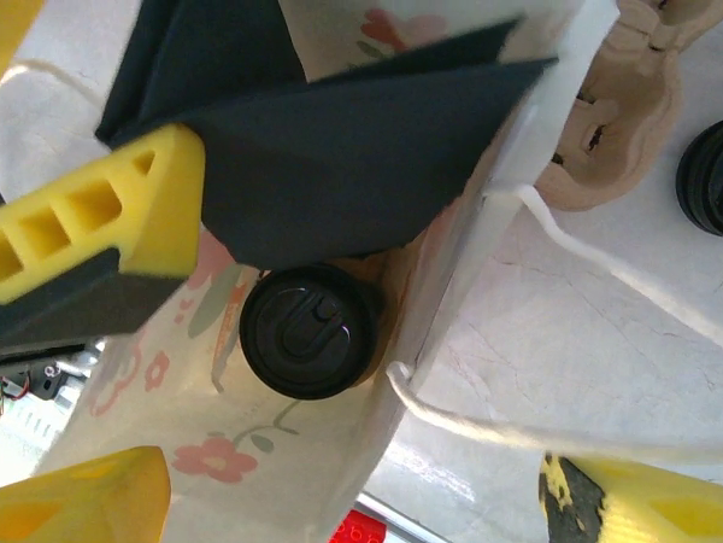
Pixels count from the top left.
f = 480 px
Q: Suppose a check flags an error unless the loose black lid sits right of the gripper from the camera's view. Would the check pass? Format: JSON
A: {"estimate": "yes"}
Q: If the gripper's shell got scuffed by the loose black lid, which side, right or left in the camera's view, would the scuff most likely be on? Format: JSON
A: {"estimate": "right"}
